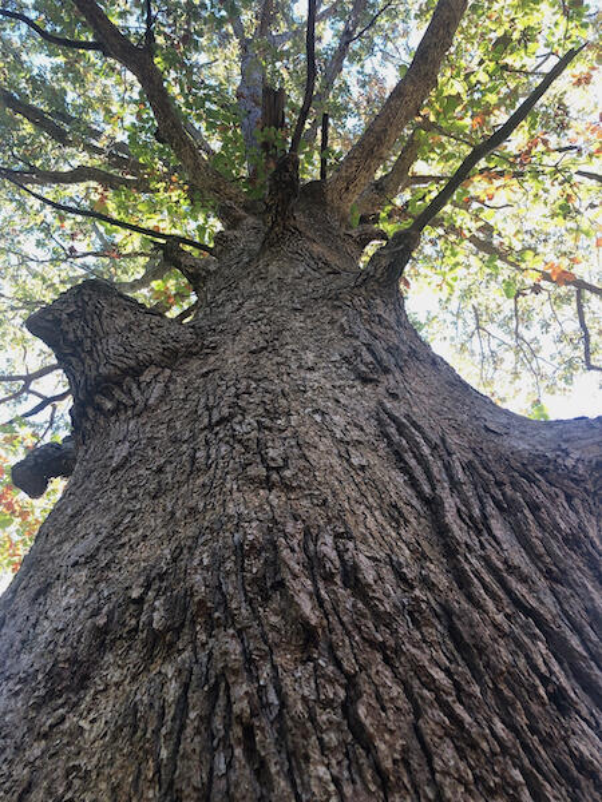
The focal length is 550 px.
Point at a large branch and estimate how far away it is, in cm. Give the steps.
Location: (410, 235)
Edges: (367, 281), (583, 46)
Span in the image = sqrt((583 - 367)^2 + (281 - 46)^2) = 319 px
Real span ≈ 221.1 cm
Depth = focal length * real span / span in the image = 550 * 221.1 / 319 = 381.2 cm
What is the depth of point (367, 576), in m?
2.079
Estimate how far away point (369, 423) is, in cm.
278.5
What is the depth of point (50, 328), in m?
3.765
